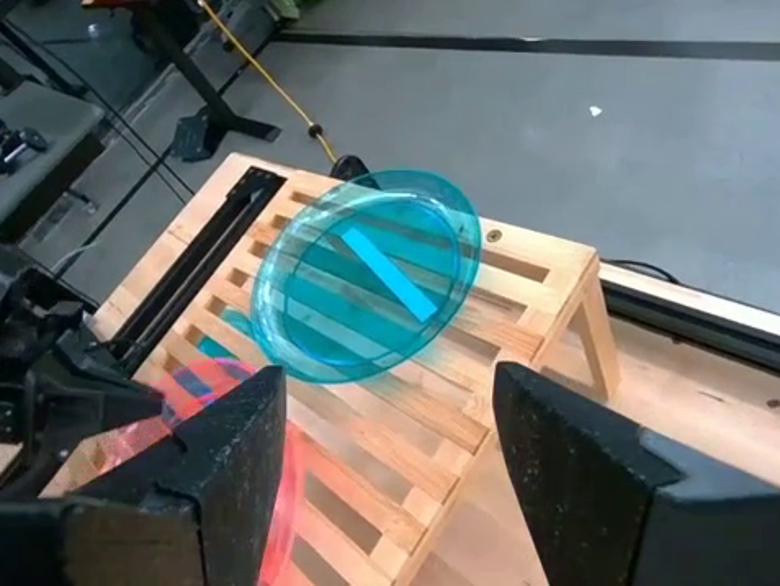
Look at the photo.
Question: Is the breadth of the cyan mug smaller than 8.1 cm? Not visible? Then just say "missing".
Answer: missing

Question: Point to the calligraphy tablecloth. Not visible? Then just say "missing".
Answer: missing

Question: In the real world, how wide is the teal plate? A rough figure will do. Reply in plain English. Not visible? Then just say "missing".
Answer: 16 cm wide.

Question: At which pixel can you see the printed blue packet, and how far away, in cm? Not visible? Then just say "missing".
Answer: missing

